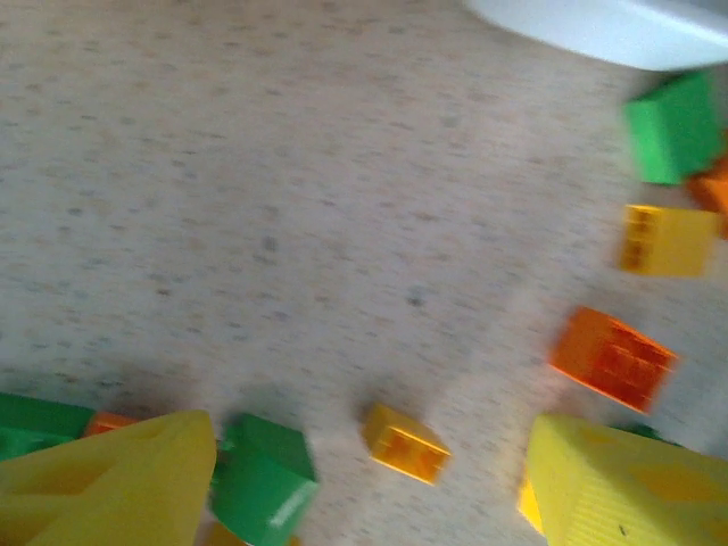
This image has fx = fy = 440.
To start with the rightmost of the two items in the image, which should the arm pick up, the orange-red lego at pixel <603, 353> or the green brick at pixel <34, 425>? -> the orange-red lego
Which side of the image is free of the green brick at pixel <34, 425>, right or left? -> right
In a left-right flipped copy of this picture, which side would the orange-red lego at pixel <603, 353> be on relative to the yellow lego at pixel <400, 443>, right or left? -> left
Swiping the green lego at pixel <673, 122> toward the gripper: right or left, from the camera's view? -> left
